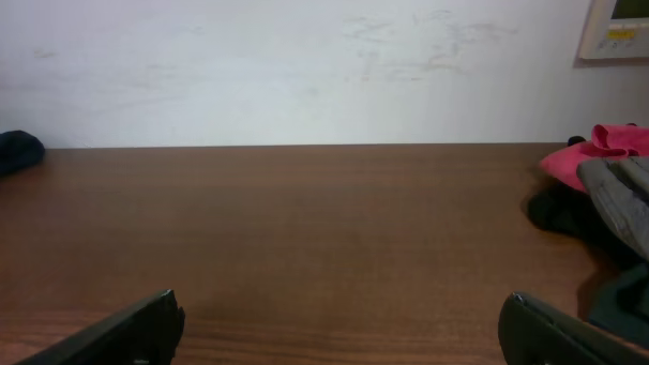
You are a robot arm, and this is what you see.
fingertips to the grey garment near (622, 182) along approach axis - 25.4 cm
the grey garment near (622, 182) L-R distance from jaws - 29.2 cm to the right
